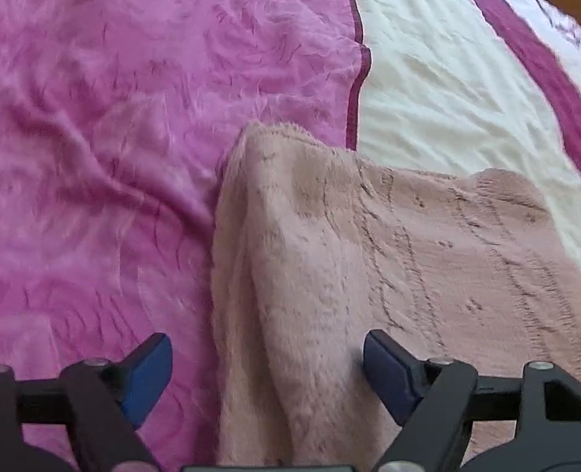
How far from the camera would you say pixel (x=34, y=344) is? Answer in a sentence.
Looking through the camera, pixel (x=34, y=344) is about 0.160 meters away.

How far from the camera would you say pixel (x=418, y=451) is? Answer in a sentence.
Looking through the camera, pixel (x=418, y=451) is about 0.066 meters away.

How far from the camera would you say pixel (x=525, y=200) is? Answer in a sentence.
Looking through the camera, pixel (x=525, y=200) is about 0.268 meters away.

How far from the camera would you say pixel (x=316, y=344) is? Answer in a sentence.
Looking through the camera, pixel (x=316, y=344) is about 0.151 meters away.

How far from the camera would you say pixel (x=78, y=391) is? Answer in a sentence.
Looking through the camera, pixel (x=78, y=391) is about 0.081 meters away.

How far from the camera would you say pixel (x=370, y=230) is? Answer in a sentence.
Looking through the camera, pixel (x=370, y=230) is about 0.209 meters away.

